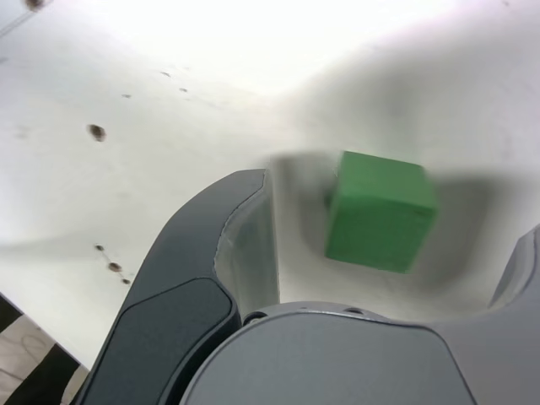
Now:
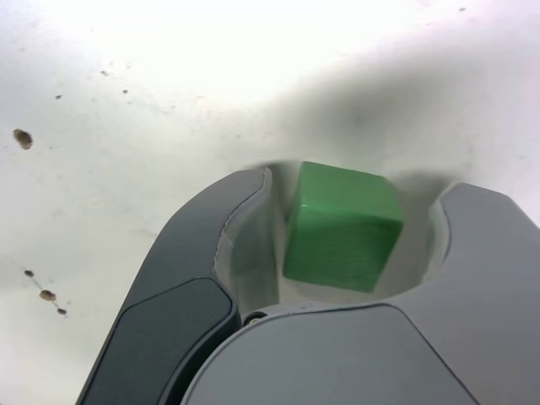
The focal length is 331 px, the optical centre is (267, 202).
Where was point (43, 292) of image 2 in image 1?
[111, 264]
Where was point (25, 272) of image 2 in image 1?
[96, 246]
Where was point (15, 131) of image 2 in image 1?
[90, 126]
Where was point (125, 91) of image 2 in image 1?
[184, 90]
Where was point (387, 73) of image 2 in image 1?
[423, 67]
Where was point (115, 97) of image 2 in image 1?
[174, 95]
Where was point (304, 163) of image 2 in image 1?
[344, 152]
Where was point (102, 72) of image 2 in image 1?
[164, 73]
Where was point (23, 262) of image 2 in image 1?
[94, 238]
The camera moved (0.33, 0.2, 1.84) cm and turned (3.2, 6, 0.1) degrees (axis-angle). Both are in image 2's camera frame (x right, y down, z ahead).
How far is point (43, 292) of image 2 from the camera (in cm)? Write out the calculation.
In image 1: (111, 264)
Lens distortion: small
Without the rotation = (111, 264) rotated by (-3.2, -6, -0.1) degrees = (64, 288)
Shift in x = 64 - 43 = 21 px
Pixels from centre = 64 - 267 = -203 px
Depth = (focal length × move right - pixels from centre × move ahead) / shift = (331 × 0.33 - (-203) × 1.84) / 21 = (109.23 - (-373.52)) / 21 = 482.75 / 21 = 23.0 cm
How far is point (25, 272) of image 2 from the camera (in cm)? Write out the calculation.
In image 1: (96, 246)
Lens distortion: small
Without the rotation = (96, 246) rotated by (-3.2, -6, -0.1) degrees = (48, 269)
Shift in x = 48 - 25 = 23 px
Pixels from centre = 48 - 267 = -219 px
Depth = (focal length × move right - pixels from centre × move ahead) / shift = (331 × 0.33 - (-219) × 1.84) / 23 = (109.23 - (-402.96)) / 23 = 512.19 / 23 = 22.3 cm
